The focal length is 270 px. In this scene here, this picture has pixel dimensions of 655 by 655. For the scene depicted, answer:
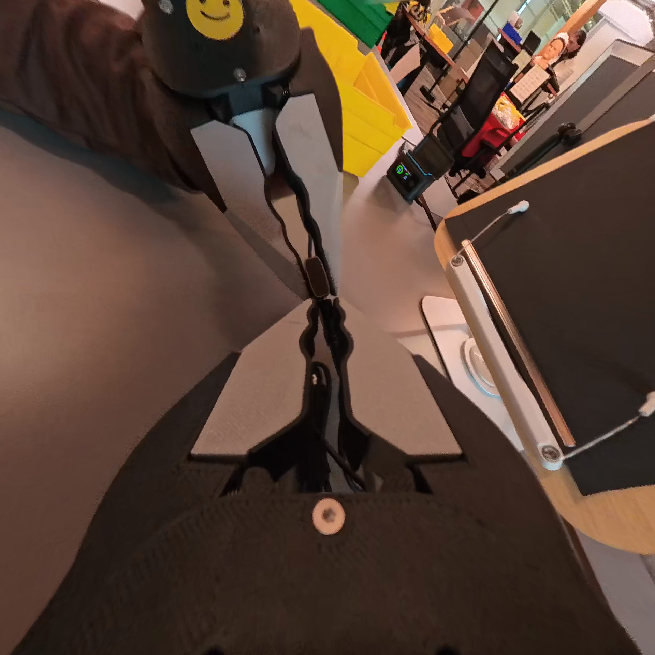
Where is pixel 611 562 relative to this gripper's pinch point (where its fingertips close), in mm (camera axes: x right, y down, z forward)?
(366, 317, 201)

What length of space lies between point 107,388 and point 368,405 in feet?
0.55

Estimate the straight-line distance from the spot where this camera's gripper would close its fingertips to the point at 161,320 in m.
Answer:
0.13

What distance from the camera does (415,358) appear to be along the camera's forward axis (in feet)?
0.31

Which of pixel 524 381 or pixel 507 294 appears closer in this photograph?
pixel 524 381

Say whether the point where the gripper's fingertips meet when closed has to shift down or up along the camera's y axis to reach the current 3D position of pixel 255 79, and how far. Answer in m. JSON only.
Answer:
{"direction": "up", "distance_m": 0.106}

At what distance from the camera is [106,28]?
0.18 m

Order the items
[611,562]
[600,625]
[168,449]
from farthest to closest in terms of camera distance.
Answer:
[611,562]
[168,449]
[600,625]

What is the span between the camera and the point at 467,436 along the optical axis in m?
0.07

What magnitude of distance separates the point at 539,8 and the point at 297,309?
8.01m

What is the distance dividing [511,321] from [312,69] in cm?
26.0

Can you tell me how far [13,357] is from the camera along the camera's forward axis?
5.85 inches

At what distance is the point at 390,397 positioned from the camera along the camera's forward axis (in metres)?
0.08

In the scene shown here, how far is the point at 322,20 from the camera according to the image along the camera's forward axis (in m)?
0.42

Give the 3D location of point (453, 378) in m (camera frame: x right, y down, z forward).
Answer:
(0.159, 0.064, 0.347)

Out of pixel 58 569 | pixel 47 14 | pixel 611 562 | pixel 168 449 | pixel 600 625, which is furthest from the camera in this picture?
pixel 611 562

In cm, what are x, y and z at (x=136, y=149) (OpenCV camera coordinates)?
(-14.8, -13.8, 21.3)

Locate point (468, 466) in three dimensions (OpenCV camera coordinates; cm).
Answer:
(3.2, 3.1, 6.2)

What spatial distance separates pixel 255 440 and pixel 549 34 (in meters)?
7.99

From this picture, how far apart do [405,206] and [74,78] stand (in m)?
0.46

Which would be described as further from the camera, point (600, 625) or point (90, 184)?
point (90, 184)

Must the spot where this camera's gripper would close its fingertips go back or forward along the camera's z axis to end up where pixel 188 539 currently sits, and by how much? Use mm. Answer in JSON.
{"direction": "back", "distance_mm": 106}

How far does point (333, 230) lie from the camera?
14.6 centimetres

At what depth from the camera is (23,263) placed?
0.17 metres

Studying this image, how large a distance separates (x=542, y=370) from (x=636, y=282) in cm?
10.5

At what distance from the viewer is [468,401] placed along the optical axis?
78mm

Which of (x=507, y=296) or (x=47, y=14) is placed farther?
(x=507, y=296)
